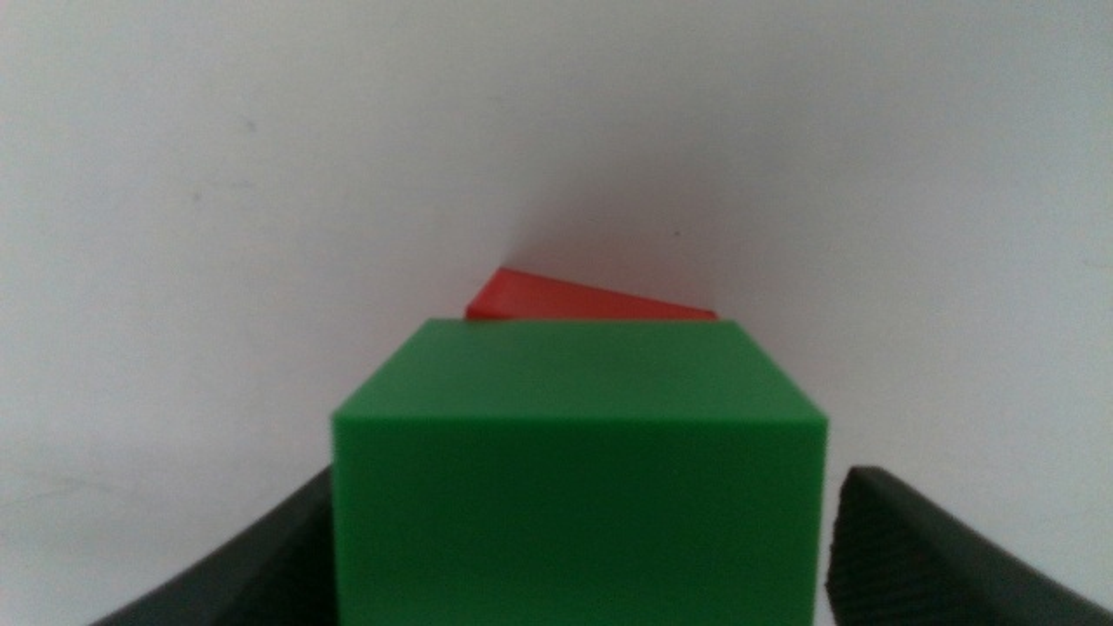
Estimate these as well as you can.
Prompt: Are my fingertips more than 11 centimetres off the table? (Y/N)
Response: N

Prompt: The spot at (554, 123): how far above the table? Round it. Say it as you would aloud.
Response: Zero centimetres

